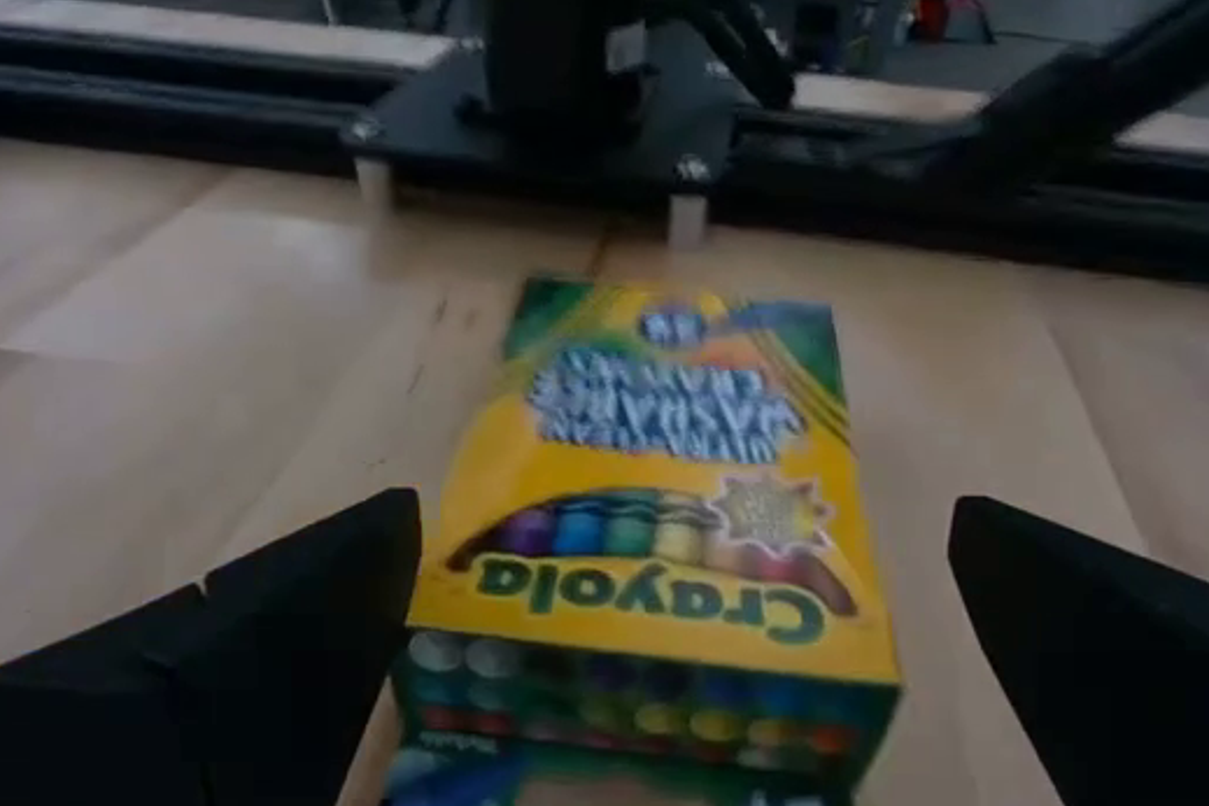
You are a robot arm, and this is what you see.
Question: narrower than 29 mm, the yellow-green crayon box? Return a boolean.
Answer: False

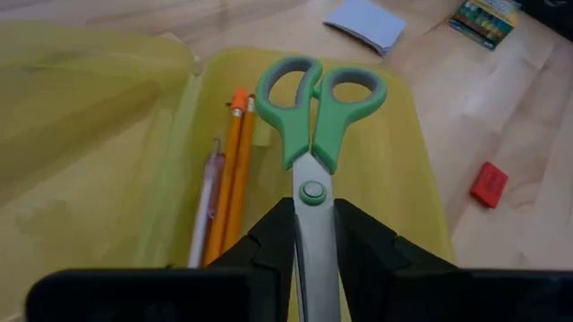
Question: narrower than 50 mm, the tiny red eraser? Return a boolean.
Answer: True

